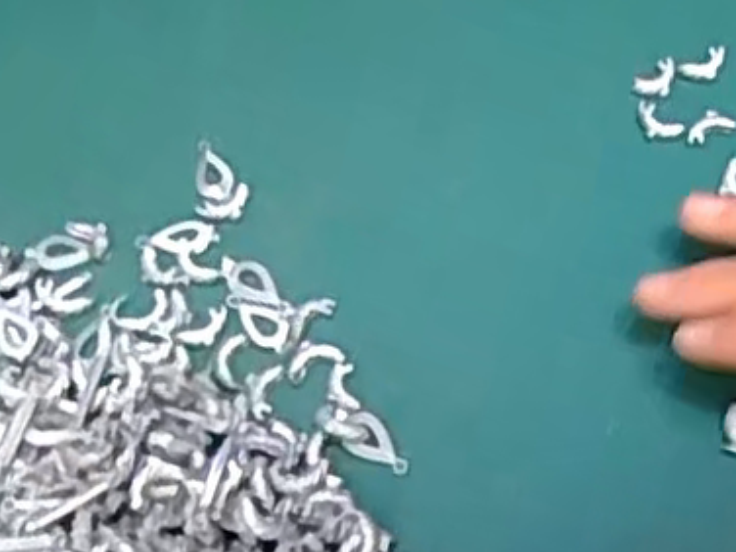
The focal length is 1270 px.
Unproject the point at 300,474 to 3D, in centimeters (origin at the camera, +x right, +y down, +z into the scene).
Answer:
(-1.5, 4.6, 29.9)

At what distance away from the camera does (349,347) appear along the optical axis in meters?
0.32

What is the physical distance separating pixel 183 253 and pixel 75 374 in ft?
0.13

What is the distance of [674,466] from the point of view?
0.30 metres

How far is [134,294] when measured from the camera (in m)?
0.33

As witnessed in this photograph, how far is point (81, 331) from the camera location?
12.83 inches

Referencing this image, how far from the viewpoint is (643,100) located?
0.34 meters

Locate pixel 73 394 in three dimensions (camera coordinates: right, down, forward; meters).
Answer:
(-0.069, 0.028, 0.315)

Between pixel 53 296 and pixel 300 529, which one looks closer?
pixel 300 529

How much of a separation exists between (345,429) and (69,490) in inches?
2.47

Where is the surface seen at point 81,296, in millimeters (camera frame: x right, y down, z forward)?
(-71, 5, 332)

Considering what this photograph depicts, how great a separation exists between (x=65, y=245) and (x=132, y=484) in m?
0.07

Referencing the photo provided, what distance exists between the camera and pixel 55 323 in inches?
12.83

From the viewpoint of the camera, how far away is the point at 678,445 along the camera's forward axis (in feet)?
0.98

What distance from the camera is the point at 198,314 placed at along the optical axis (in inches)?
12.82

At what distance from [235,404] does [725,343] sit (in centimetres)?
11.7

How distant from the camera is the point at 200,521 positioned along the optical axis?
292 millimetres

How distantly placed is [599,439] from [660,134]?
0.290ft

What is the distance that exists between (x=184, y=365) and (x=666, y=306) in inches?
4.61

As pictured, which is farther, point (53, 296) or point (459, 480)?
point (53, 296)

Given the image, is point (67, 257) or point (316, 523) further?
point (67, 257)
